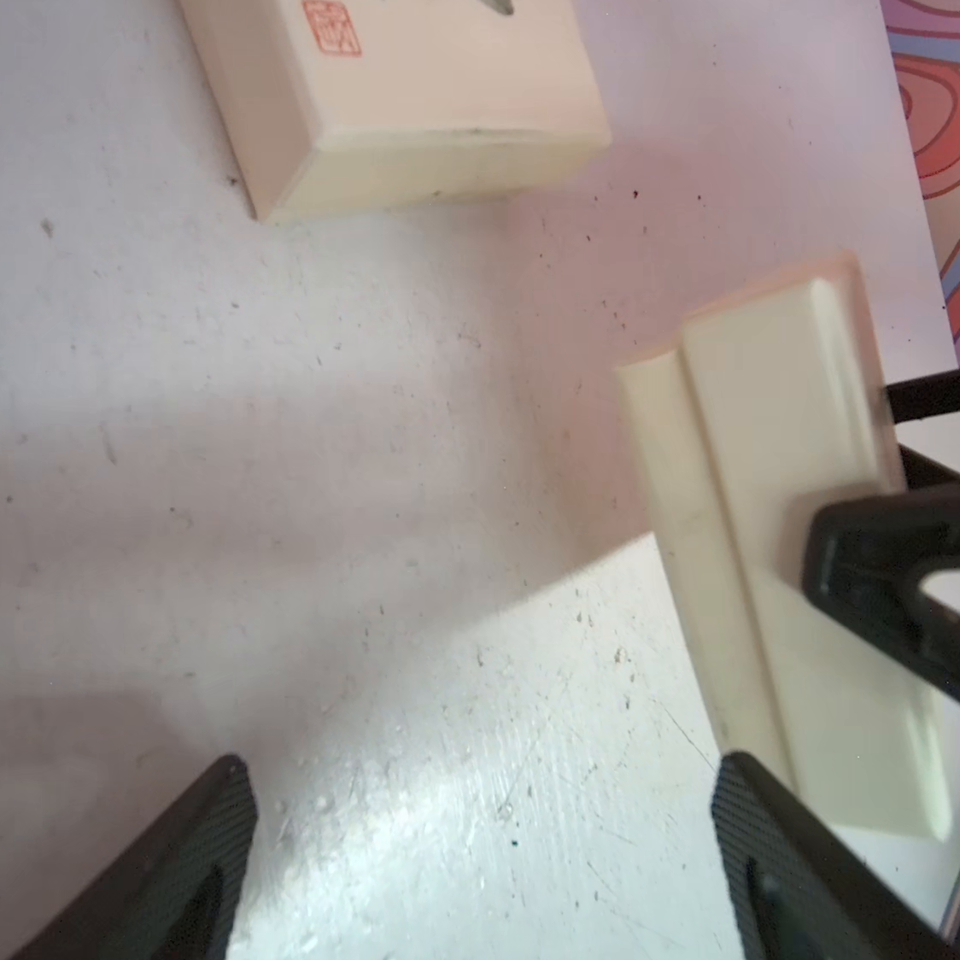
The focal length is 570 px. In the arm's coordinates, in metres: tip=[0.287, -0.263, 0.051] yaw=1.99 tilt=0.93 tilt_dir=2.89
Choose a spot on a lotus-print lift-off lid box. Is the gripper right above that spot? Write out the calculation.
Lotus-print lift-off lid box: at (402, 79)
Spot straight below the gripper: (370, 746)
Gap right in the image ≈ -0.020 m (as if seen from straight overhead; perspective puts the point's pixel right of the landing spot)
Gap up in the image ≈ 0.117 m
Image right, in the arm's axes = (cos(yaw), sin(yaw)) = (cos(1.99), sin(1.99)) = (-0.407, 0.913)
Image up, in the arm's axes = (-sin(yaw), cos(yaw)) = (-0.913, -0.407)
Move = gap right × image right + gap up × image up = -0.020 × (-0.407, 0.913) + 0.117 × (-0.913, -0.407) = (-0.099, -0.066) m
New position = tip + move = (0.287, -0.263) + (-0.099, -0.066) = (0.188, -0.329) m
Distance to move = √((-0.099)² + (-0.066)²) = 0.119 m
Lined up (within 0.02 m)? 0.119 ≥ 0.02, so no
